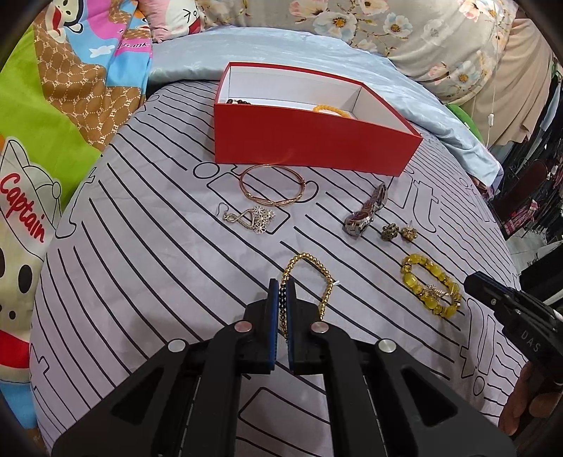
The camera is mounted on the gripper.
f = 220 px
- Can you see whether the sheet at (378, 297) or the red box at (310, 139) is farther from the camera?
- the red box
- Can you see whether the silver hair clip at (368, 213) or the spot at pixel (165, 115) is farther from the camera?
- the spot at pixel (165, 115)
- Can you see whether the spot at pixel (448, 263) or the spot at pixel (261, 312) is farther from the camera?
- the spot at pixel (448, 263)
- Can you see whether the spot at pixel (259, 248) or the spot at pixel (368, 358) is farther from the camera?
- the spot at pixel (259, 248)
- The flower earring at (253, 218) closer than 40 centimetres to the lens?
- yes
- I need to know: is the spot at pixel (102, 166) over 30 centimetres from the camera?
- no
